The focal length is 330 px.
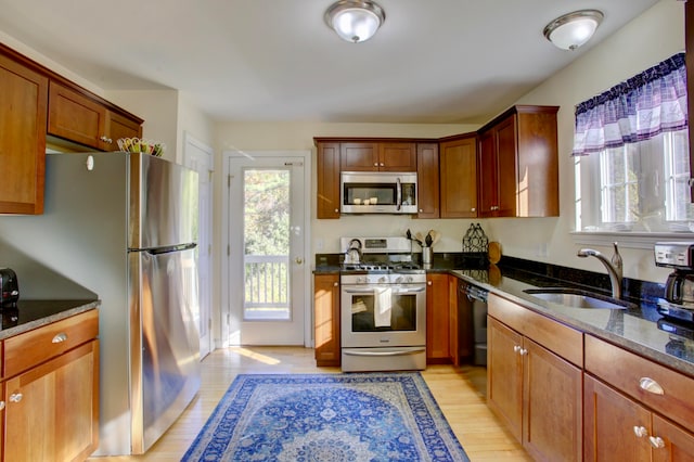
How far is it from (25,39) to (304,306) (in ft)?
9.76

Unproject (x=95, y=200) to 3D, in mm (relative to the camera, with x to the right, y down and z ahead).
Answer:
(-1414, -174, 1857)

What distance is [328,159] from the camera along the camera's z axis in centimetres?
339

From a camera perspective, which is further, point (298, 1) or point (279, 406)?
point (279, 406)

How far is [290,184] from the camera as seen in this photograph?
364 centimetres

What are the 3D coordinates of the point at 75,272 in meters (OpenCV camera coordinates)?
(-1.55, 0.24, 1.88)

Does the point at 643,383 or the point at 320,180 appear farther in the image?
the point at 320,180

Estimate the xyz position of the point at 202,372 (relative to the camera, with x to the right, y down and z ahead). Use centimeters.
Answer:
(-132, 129, 300)

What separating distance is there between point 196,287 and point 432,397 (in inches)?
78.7

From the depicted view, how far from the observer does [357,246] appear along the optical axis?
3.57 meters

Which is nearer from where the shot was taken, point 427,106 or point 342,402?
point 342,402

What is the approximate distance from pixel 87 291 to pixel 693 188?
2.91 metres

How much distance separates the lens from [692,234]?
60.9 inches

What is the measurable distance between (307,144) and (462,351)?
8.56ft

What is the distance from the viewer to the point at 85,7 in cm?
173

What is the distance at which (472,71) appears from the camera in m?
2.46

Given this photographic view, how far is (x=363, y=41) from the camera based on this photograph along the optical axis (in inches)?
80.2

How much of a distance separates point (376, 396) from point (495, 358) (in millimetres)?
948

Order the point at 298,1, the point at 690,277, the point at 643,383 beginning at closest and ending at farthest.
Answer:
the point at 643,383
the point at 690,277
the point at 298,1

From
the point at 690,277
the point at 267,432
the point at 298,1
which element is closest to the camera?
the point at 690,277

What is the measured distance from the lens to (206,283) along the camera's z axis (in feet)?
11.1

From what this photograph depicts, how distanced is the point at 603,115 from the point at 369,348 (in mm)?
2455

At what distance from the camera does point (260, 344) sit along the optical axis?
3.62 metres
